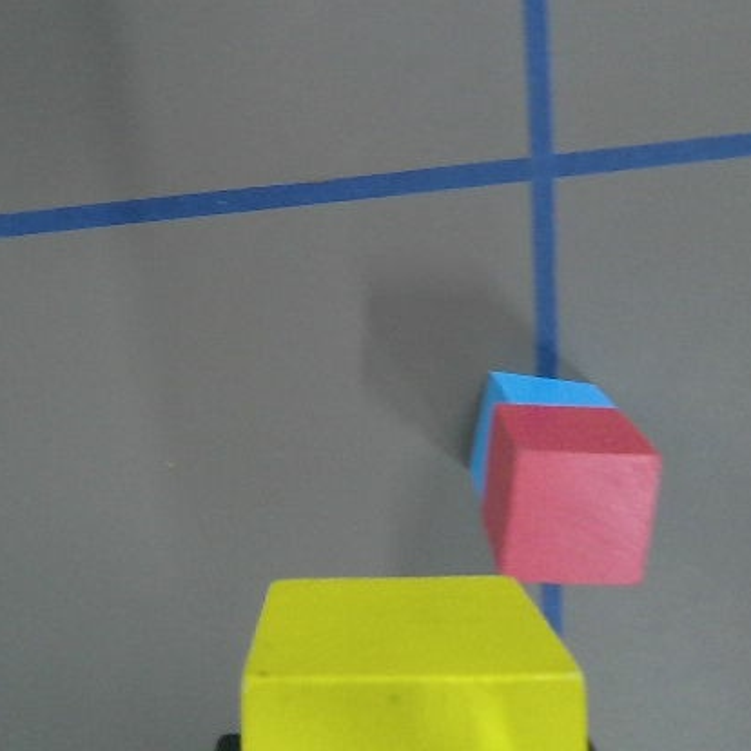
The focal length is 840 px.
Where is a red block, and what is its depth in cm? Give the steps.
Position in the image: (574, 470)
Edges: (567, 583), (575, 409)
Size in pixels = sqrt((575 - 567)^2 + (583 - 409)^2) = 174 px
Actual size ≈ 6.4 cm
Distance from the camera = focal length * actual size / size in pixels = 840 * 6.4 / 174 = 30.9 cm
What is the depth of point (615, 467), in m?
0.289
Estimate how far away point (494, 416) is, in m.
0.334
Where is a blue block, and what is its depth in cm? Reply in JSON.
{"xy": [507, 387], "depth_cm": 36.0}
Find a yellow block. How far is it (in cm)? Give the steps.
Position in the image: (361, 664)
Edges: (247, 663), (575, 663)
Size in pixels = 575 - 247 = 328 px
Actual size ≈ 5.1 cm
Distance from the camera = focal length * actual size / size in pixels = 840 * 5.1 / 328 = 13.1 cm
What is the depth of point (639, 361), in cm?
37.9
